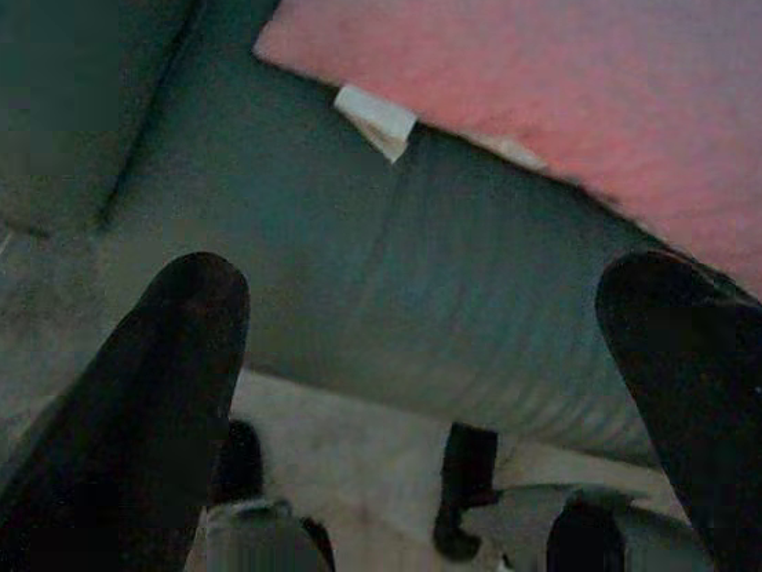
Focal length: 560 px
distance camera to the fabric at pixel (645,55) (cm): 32
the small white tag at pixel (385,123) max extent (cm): 5
